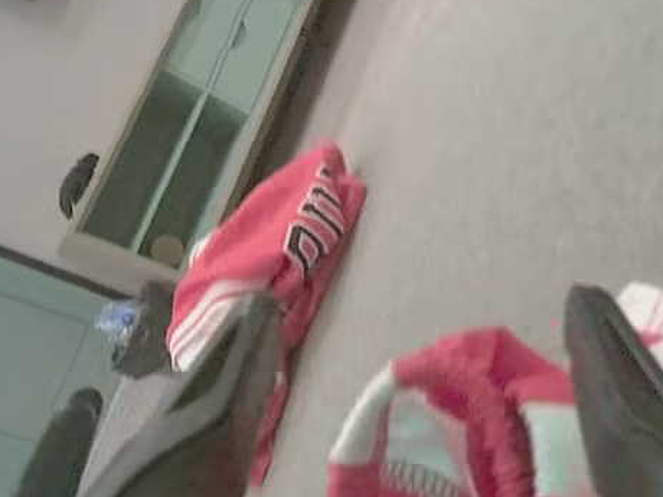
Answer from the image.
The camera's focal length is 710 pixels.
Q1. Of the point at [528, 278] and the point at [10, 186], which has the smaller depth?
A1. The point at [528, 278].

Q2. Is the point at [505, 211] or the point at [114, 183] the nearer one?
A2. The point at [505, 211].

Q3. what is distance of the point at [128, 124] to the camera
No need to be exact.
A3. 7 feet.

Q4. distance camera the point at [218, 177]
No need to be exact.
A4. 7 feet.

